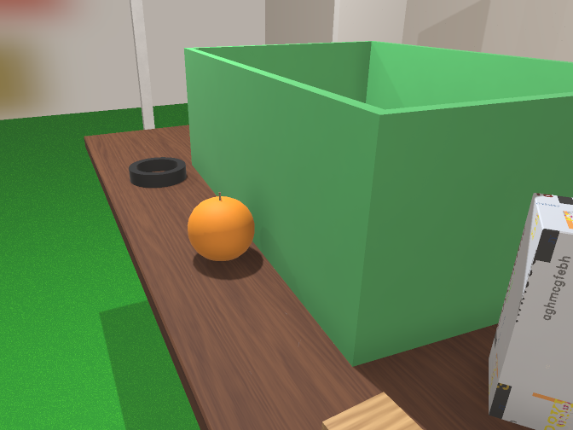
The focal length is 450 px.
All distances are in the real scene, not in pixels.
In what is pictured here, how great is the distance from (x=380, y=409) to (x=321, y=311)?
152 millimetres

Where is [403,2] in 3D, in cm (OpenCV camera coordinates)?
(44.0, -80.2, 175.0)

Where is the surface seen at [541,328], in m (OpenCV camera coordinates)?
(0.170, 0.076, 0.318)

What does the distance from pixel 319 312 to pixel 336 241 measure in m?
0.09

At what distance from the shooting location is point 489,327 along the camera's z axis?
0.46 m

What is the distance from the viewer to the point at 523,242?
0.35m

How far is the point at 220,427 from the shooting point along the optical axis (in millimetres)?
337

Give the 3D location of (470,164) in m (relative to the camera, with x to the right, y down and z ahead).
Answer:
(0.141, -0.039, 0.362)

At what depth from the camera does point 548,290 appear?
1.004ft

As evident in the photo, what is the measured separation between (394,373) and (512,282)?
12.2cm

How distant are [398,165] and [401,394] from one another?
186 millimetres

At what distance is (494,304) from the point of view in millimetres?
449

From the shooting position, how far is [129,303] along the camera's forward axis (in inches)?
63.35

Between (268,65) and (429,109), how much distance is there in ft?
1.96

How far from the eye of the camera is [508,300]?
1.208 ft

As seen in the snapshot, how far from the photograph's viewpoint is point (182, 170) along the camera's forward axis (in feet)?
2.62

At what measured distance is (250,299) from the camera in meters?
0.48

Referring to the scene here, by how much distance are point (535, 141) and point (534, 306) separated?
0.14m
